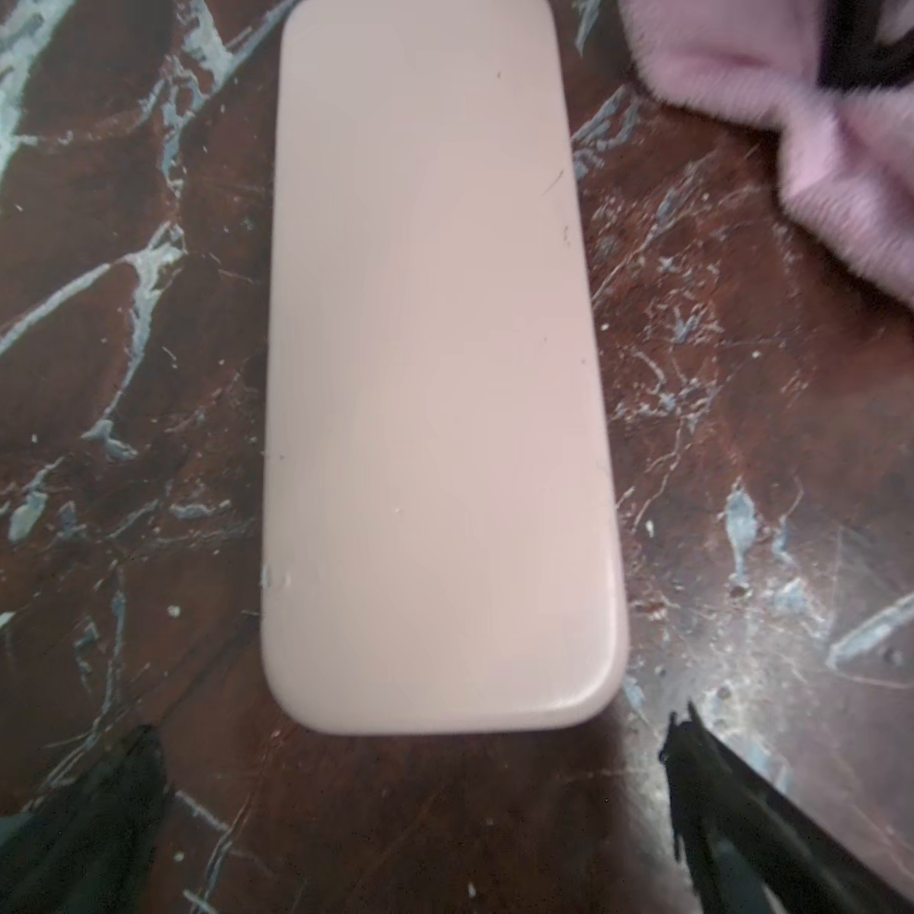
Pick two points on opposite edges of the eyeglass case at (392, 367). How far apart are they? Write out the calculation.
True span ≈ 6.8 cm
Endpoints: (268, 367), (599, 367)
Span in pixels = 599 − 268 = 331 px
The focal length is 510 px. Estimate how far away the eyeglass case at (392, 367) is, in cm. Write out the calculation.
Depth = focal length × true span / span in pixels = 510 × 6.8 / 331 = 10.5 cm
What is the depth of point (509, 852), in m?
0.110
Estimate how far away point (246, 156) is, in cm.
15.7
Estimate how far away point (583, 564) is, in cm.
9.3
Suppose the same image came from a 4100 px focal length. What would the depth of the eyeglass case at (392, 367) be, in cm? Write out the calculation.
Depth = focal length × true span / span in pixels = 4100 × 6.8 / 331 = 84.2 cm
